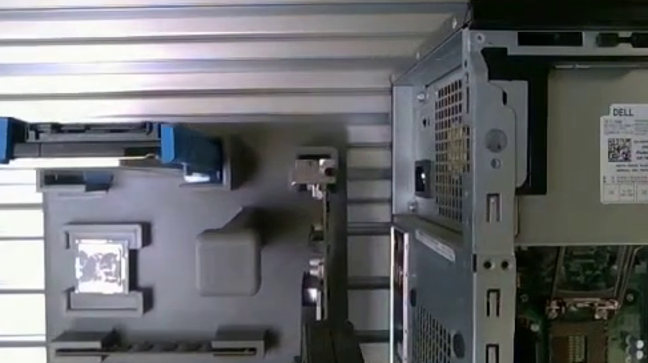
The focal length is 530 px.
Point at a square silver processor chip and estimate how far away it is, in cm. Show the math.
Position in the image: (100, 257)
Edge pixels: (75, 266), (128, 266)
Size in the image = 128 - 75 = 53 px
Physical size ≈ 3.7 cm
Distance = focal length × physical size / size in the image = 530 × 3.7 / 53 = 37.0 cm
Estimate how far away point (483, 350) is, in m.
0.21
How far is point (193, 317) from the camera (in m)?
0.37
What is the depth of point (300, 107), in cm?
37.9
